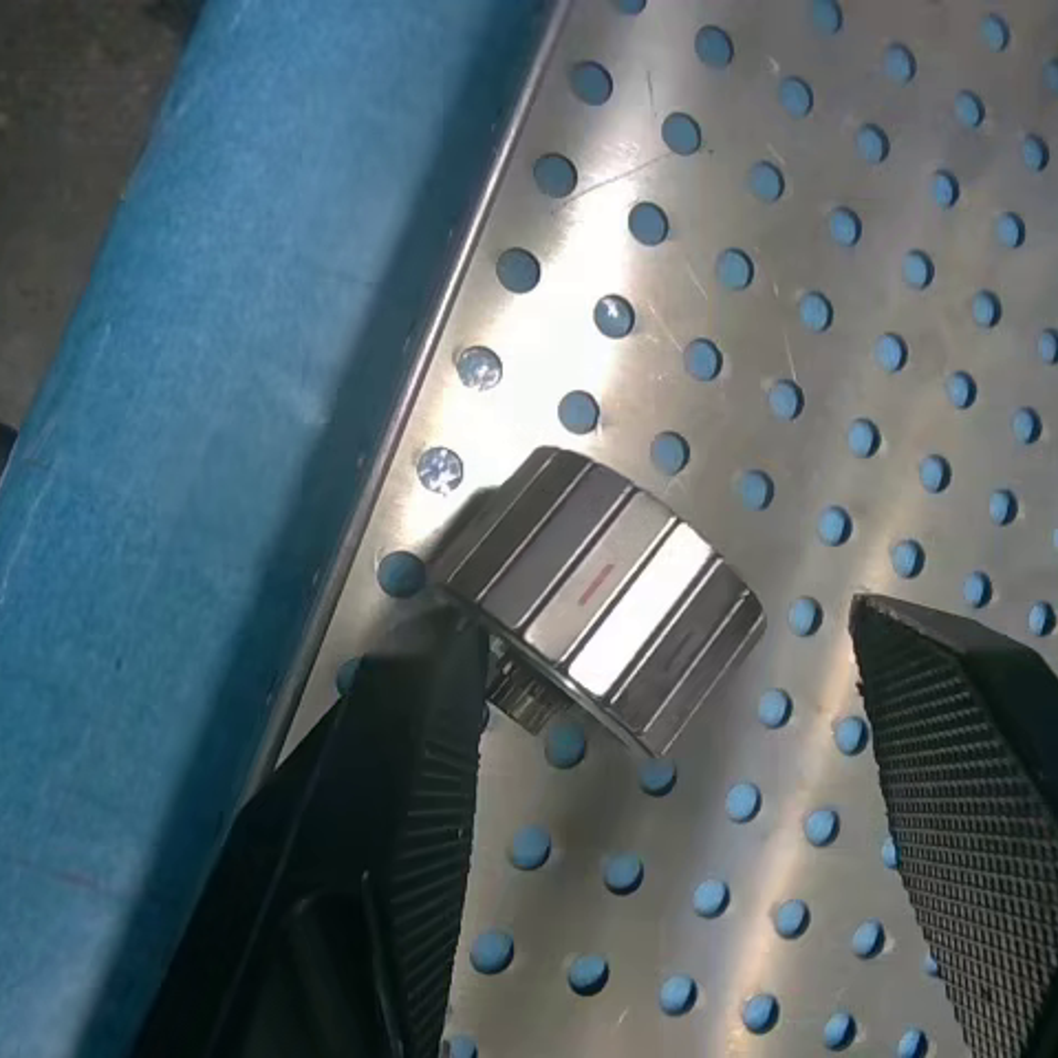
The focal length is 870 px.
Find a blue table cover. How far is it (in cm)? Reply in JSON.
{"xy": [166, 441], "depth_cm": 11.1}
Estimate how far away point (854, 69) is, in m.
0.156
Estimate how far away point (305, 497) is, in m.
0.119
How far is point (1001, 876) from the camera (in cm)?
6.9
